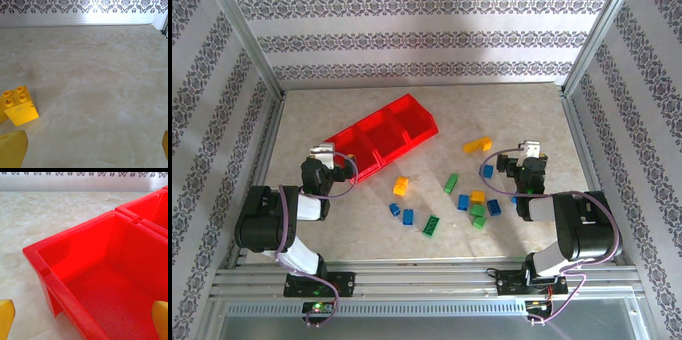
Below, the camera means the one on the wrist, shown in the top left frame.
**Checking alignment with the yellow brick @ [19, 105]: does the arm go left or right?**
left

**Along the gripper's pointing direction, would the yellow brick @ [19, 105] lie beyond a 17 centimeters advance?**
no

